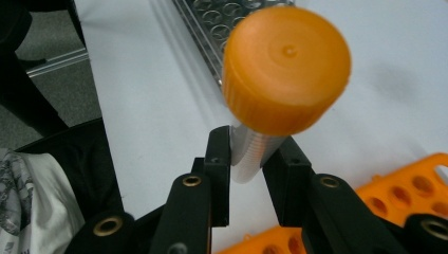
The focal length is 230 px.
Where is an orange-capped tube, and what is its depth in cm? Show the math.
Pixel: (286, 69)
Endpoints: (228, 40), (306, 128)
Size in the image = sqrt((306 - 228)**2 + (128 - 40)**2) = 118 px
Actual size ~ 2.2 cm
Distance = focal length * actual size / size in the image = 230 * 2.2 / 118 = 4.3 cm
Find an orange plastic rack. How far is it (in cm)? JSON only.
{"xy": [408, 193], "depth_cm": 18.3}
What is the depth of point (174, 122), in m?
0.274
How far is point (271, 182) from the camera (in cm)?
9.0
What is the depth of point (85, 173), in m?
0.364
